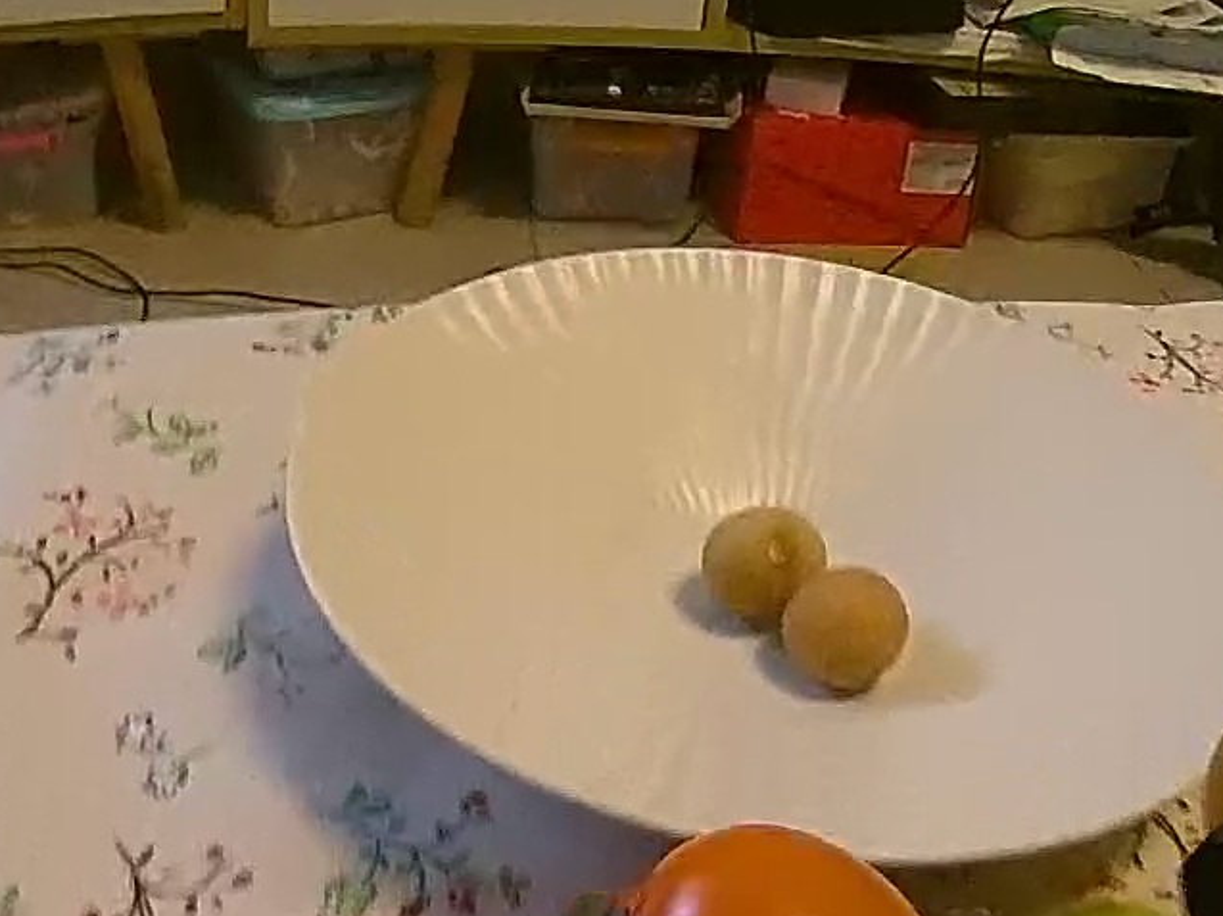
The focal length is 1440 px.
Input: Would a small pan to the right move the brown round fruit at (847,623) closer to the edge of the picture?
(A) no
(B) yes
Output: (A) no
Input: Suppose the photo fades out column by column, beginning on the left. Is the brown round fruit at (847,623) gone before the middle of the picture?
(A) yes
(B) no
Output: (B) no
